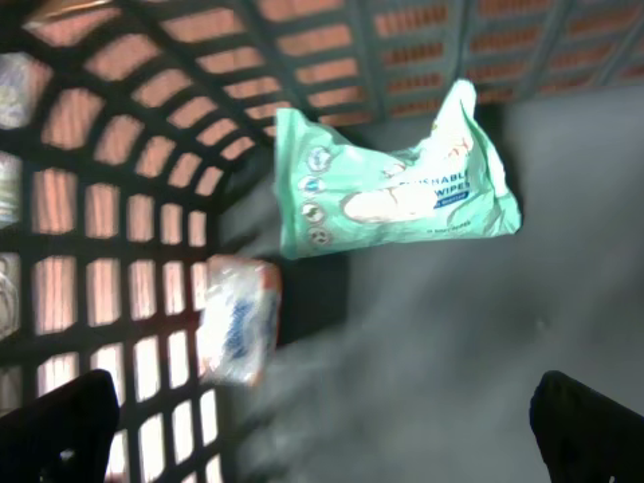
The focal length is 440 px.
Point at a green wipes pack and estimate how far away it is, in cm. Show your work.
Pixel: (362, 196)
Opposite edges: (275, 181), (498, 156)
Span in the image = √((498 − 275)² + (181 − 156)²) = 224 px
Actual span ≈ 10.9 cm
Depth = focal length × actual span ÷ span in the image = 440 × 10.9 ÷ 224 = 21.4 cm
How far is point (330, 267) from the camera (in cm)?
25.2
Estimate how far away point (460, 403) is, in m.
0.233
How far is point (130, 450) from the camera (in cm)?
18.0
